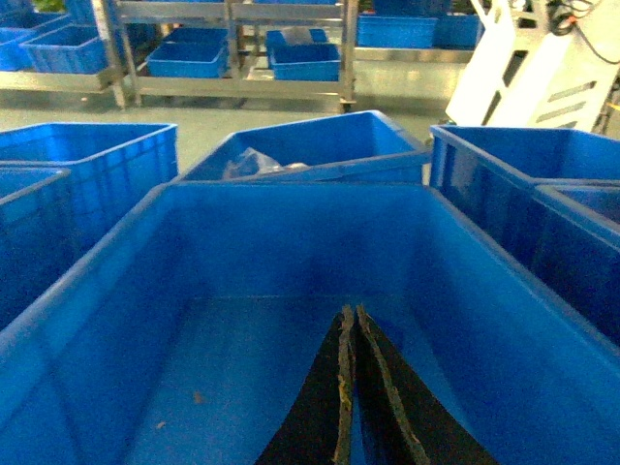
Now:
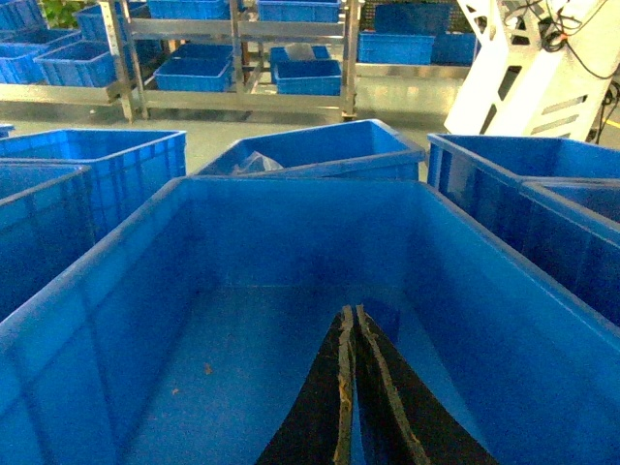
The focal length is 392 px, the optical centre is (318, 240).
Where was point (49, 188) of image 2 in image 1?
[22, 198]
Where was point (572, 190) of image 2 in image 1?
[587, 194]
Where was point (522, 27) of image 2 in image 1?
[529, 9]
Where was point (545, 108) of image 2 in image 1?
[552, 96]
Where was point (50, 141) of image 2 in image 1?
[34, 136]
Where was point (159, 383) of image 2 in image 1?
[143, 414]
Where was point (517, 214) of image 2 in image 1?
[529, 220]
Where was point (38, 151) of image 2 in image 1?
[20, 148]
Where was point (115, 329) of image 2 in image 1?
[87, 371]
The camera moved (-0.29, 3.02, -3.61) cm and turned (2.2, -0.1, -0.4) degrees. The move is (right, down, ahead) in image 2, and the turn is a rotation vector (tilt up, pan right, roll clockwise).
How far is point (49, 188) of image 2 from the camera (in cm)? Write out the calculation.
Same point in image 1: (22, 198)
Lens distortion: small
Corrected for the turn = (22, 198) rotated by (-2.2, 0.1, 0.4) degrees = (24, 211)
Shift in x = 24 - 49 = -25 px
Pixels from centre = 24 - 318 = -294 px
Depth = (focal length × move right - pixels from centre × move ahead) / shift = (392 × (-0.29) - (-294) × (-3.61)) / (-25) = (-113.68 - 1061.34) / (-25) = -1175.02 / (-25) = 47.0 cm
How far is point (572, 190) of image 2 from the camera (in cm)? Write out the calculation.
Same point in image 1: (587, 194)
Lens distortion: small
Corrected for the turn = (587, 194) rotated by (-2.2, 0.1, 0.4) degrees = (587, 211)
Shift in y = 211 - 190 = 21 px
Pixels from centre = 211 - 240 = -29 px
Depth = (focal length × move down - pixels from centre × move ahead) / shift = (392 × 3.02 - (-29) × (-3.61)) / 21 = (1183.84 - 104.69) / 21 = 1079.15 / 21 = 51.4 cm
